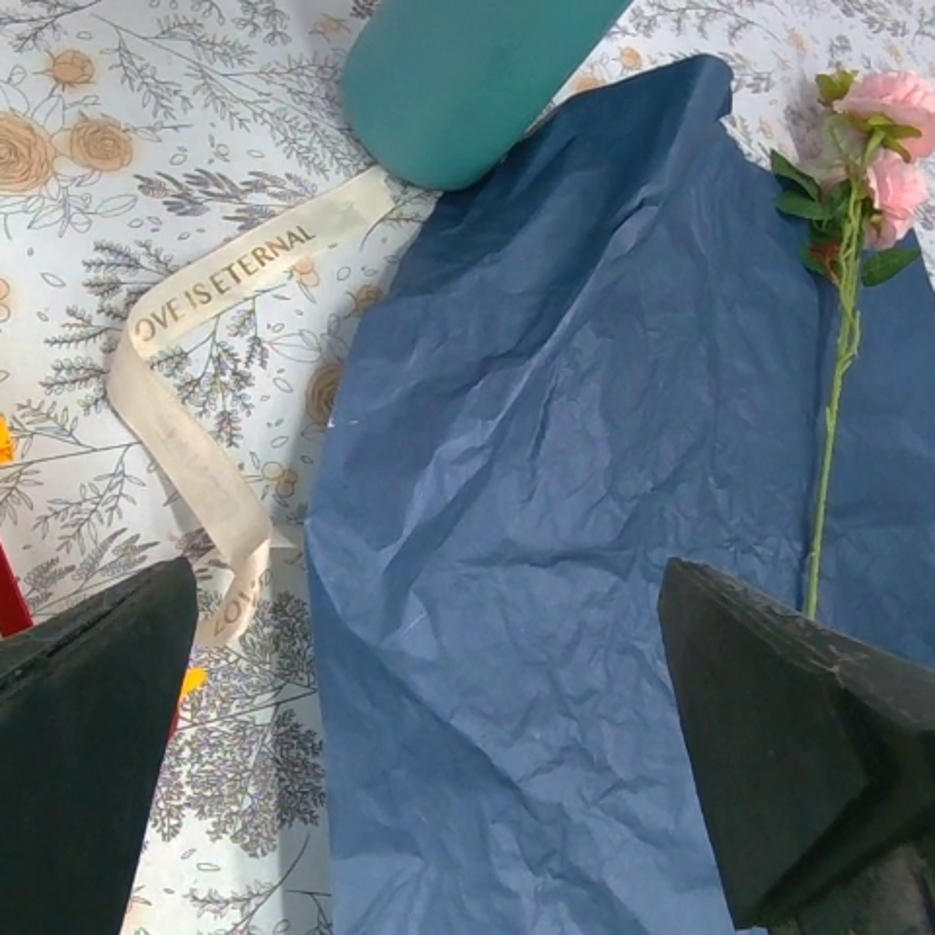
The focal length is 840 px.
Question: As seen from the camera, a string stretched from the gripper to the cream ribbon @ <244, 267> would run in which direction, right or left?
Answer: left

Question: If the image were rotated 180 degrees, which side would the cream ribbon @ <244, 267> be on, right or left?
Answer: right

